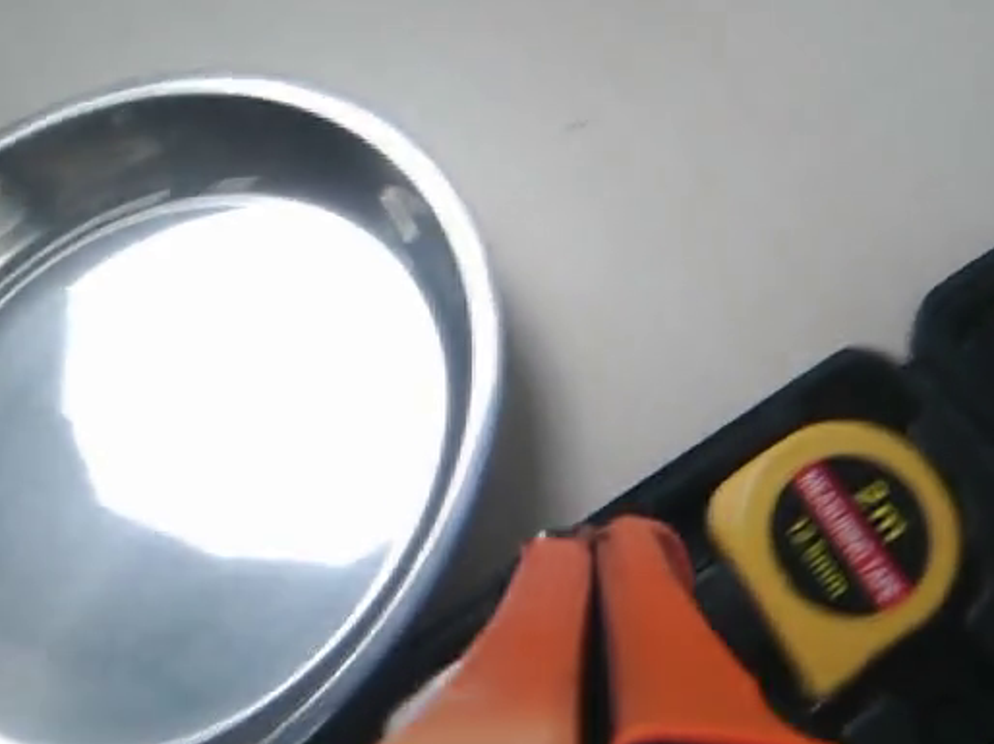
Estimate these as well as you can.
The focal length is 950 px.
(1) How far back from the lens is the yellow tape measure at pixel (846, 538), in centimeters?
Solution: The camera is 24.7 centimeters from the yellow tape measure at pixel (846, 538).
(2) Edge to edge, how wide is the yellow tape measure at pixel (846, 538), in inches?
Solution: It's about 2.3 inches across.
